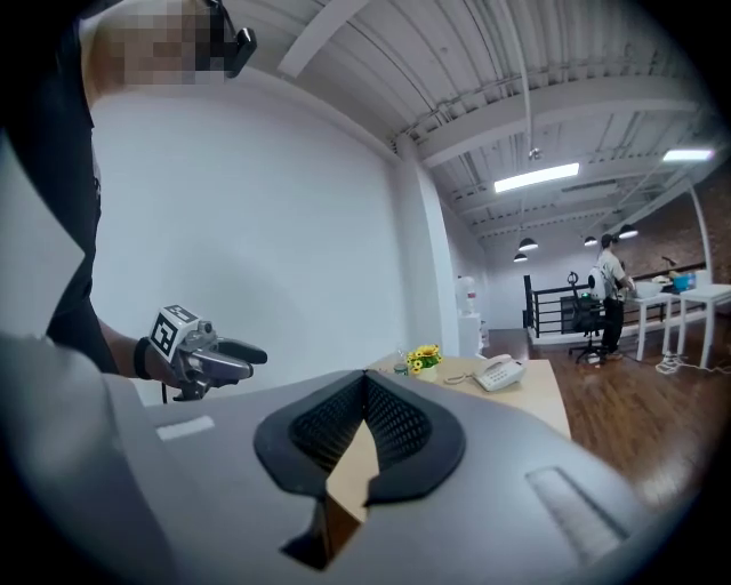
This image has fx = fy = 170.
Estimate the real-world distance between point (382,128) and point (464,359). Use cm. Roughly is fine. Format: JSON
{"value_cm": 223}
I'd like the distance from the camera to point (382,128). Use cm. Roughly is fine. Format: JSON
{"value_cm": 143}
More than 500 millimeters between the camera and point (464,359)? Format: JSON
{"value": true}
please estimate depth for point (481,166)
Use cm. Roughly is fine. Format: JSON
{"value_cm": 201}
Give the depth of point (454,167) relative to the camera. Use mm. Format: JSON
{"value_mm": 2112}
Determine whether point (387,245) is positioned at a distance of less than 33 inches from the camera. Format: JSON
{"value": false}
